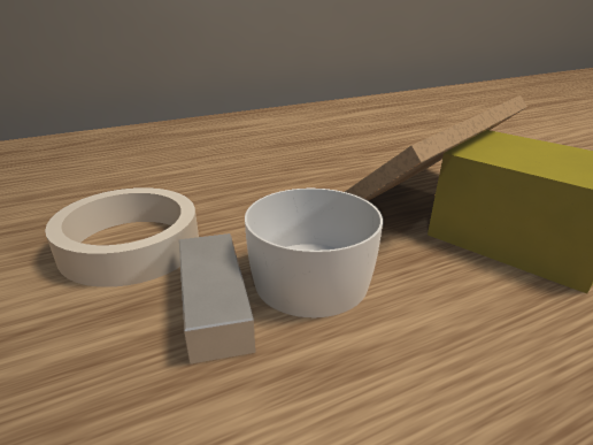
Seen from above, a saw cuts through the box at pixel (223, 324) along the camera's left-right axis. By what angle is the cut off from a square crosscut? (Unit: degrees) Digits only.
15
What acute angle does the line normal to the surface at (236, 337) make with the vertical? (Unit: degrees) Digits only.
90
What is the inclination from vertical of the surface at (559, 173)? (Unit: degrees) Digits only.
90
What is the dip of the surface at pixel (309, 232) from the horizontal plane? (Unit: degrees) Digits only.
83
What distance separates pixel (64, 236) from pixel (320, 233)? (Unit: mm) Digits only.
161
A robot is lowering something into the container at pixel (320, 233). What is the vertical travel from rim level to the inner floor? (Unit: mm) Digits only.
39
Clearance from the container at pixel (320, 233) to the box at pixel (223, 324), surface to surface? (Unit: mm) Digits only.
6
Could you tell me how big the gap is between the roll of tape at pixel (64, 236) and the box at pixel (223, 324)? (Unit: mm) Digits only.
4
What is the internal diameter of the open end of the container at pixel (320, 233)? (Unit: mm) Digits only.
75
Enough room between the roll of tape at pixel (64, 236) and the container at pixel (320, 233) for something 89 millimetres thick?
nope
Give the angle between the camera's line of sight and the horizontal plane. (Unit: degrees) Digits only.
28
